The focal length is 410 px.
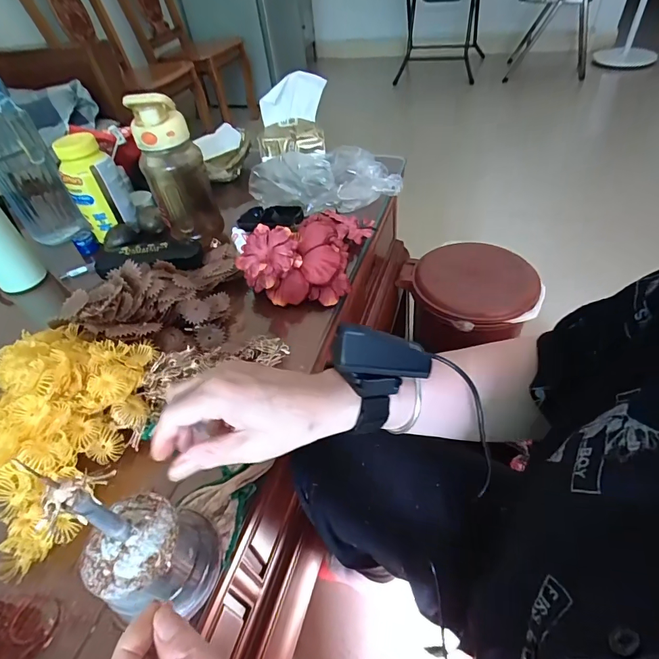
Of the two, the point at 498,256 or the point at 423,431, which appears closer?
the point at 423,431

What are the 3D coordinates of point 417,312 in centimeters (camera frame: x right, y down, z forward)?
(18.1, -3.4, 84.2)

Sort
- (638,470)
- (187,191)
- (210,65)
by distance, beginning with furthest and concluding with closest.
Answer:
1. (210,65)
2. (187,191)
3. (638,470)

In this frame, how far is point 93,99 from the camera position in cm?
148.4

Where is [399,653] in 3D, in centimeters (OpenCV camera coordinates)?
(11.8, 54.8, 69.6)

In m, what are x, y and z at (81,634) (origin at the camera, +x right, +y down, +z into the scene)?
(-0.189, 0.232, 0.314)

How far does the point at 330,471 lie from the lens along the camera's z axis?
0.438 m

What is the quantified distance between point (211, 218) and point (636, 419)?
63.3 centimetres

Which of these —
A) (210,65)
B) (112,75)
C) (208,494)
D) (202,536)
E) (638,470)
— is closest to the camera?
(638,470)

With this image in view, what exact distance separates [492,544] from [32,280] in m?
0.714

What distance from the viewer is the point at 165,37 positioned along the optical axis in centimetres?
229.3

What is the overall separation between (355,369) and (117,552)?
0.204 m

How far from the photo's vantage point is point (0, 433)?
35.6 centimetres

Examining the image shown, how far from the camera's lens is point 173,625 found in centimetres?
22.5

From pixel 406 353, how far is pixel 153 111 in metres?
0.479

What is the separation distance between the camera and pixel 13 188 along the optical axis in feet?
2.167

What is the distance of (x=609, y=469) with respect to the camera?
0.660 feet

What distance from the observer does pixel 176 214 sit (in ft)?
2.119

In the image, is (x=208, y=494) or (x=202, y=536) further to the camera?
(x=208, y=494)

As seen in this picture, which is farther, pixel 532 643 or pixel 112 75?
pixel 112 75

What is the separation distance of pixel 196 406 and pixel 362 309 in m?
0.551

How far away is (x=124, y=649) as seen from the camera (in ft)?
0.700

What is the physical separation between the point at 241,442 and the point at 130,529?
3.77 inches
